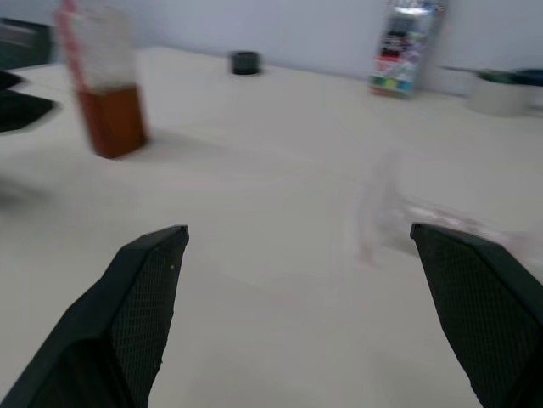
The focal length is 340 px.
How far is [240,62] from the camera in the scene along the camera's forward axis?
65.4 cm

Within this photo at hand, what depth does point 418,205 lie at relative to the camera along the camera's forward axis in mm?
273

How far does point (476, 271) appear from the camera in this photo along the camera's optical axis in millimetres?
72

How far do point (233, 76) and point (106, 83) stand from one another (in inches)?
13.74

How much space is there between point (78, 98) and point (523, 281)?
1.190ft

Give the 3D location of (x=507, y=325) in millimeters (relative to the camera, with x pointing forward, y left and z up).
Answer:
(63, -46, -23)

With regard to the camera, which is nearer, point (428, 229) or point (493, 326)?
point (493, 326)

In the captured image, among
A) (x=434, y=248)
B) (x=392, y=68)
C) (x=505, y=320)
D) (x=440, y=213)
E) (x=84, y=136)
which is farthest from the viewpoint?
(x=392, y=68)

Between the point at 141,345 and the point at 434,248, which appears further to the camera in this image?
the point at 434,248

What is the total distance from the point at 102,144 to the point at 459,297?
0.340 metres

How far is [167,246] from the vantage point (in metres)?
0.085

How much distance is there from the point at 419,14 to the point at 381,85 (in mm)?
120

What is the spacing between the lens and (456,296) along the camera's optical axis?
80 mm

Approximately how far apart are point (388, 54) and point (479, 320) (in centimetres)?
56.4

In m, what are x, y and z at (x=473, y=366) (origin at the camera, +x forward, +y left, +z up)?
(0.073, -0.045, -0.036)

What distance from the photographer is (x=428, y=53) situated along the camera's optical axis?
22.70 inches

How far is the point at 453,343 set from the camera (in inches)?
3.15

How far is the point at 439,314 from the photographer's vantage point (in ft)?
0.288

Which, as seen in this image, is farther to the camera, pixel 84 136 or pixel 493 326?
pixel 84 136

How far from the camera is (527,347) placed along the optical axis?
0.059 m

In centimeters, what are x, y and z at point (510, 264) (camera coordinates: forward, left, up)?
(7.0, -5.2, -1.3)

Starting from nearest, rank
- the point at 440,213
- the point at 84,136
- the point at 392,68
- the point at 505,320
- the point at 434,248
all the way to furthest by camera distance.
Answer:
the point at 505,320 < the point at 434,248 < the point at 440,213 < the point at 84,136 < the point at 392,68

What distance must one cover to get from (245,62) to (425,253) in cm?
64.0
